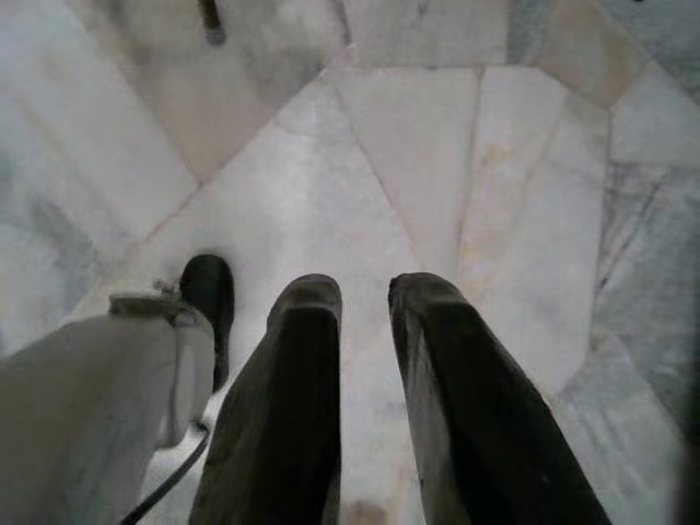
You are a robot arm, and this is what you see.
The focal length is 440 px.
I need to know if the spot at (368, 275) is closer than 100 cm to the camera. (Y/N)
Y.
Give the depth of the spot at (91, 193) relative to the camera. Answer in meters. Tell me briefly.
The camera is separated from the spot at (91, 193) by 0.590 m.
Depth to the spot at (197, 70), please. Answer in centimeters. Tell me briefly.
From where the picture was taken, the spot at (197, 70) is about 59.1 cm away.
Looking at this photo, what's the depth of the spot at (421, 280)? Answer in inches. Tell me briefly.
Measured from the camera, the spot at (421, 280) is 3.6 in away.
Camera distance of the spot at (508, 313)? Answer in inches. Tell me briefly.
The spot at (508, 313) appears at a camera distance of 27.8 in.
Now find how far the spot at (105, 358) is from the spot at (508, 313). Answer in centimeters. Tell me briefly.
Going straight from the spot at (508, 313) to the spot at (105, 358) covers 62.6 cm.
